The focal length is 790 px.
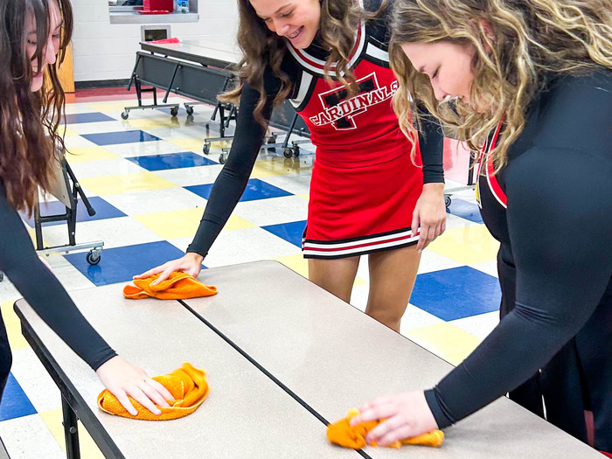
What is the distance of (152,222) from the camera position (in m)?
4.49

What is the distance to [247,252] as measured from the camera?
158 inches

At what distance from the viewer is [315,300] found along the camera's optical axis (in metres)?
1.74

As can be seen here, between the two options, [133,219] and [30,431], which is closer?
[30,431]

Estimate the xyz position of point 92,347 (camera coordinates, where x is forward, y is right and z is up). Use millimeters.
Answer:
(1325, -361, -199)

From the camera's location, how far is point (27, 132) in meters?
1.46

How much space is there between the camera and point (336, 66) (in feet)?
6.20

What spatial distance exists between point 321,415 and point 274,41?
3.33 ft

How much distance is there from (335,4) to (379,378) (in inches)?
37.1

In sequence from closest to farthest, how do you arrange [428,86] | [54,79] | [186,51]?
1. [428,86]
2. [54,79]
3. [186,51]

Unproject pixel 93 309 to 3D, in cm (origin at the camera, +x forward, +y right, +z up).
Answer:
(168, -46, -17)

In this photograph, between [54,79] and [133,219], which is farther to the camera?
[133,219]

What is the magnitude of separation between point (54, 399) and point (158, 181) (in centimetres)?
290

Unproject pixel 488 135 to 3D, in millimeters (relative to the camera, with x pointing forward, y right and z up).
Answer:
(1218, 280, 146)

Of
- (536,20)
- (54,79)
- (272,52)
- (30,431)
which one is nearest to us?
(536,20)

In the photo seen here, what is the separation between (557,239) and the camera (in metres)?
1.02

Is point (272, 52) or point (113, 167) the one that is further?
point (113, 167)

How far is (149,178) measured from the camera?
542 cm

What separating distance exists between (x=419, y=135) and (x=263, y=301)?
57 centimetres

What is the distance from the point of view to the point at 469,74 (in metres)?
1.12

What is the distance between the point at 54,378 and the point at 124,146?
511 centimetres

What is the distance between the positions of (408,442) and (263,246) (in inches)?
116

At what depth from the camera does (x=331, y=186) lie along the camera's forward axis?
209cm
